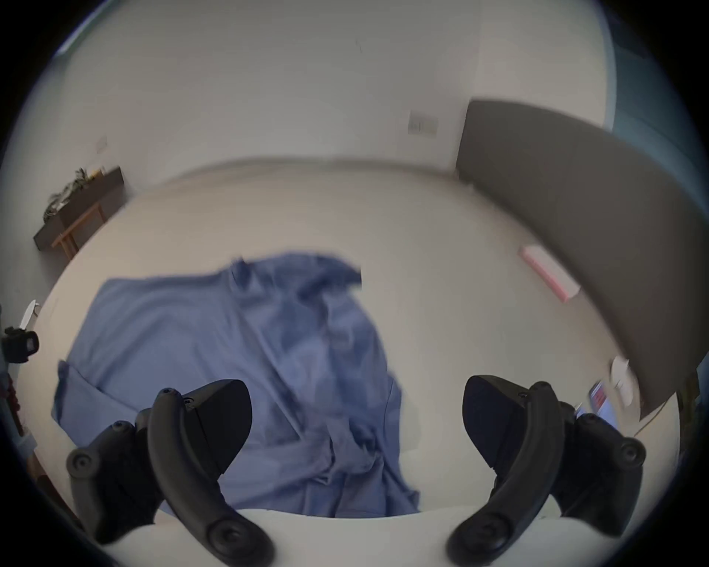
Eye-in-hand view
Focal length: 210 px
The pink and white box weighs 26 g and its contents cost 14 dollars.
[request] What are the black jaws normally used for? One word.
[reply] Gripping
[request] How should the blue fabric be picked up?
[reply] Pinch an edge and lift gently.
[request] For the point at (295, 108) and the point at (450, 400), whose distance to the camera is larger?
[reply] the point at (295, 108)
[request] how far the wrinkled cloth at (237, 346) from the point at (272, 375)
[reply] 0.065 meters
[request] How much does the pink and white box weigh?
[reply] 26 g
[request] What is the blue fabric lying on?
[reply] It is lying on a broad, pale, flat surface.
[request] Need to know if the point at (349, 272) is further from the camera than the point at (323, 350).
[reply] yes
